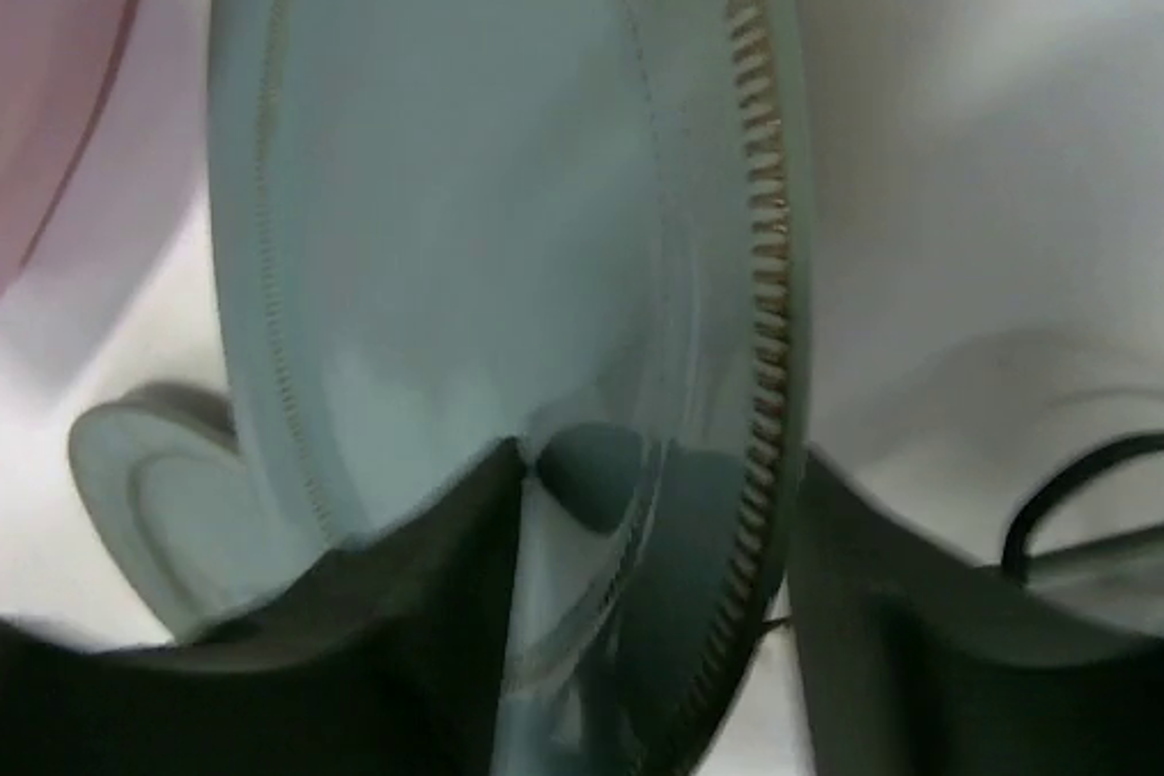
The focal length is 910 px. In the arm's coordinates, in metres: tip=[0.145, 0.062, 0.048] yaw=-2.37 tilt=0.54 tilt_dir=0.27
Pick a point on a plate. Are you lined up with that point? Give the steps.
Plate: pixel (510, 168)
Going straight down, the gripper lands at: (652, 454)
Error right in the image ≈ -0.039 m
Error up in the image ≈ 0.034 m
Image right, in the arm's axes = (cos(yaw), sin(yaw)) = (cos(-2.37), sin(-2.37)) = (-0.717, -0.697)
Image up, in the arm's axes = (-sin(yaw), cos(yaw)) = (0.697, -0.717)
Move = error right · image right + error up · image up = -0.039 · (-0.717, -0.697) + 0.034 · (0.697, -0.717) = (0.052, 0.003) m
New position = tip + move = (0.145, 0.062) + (0.052, 0.003) = (0.197, 0.065) m
Length of the move = √(0.052² + 0.003²) = 0.052 m
Lined up (within 0.02 m)? 0.052 ≥ 0.02, so no
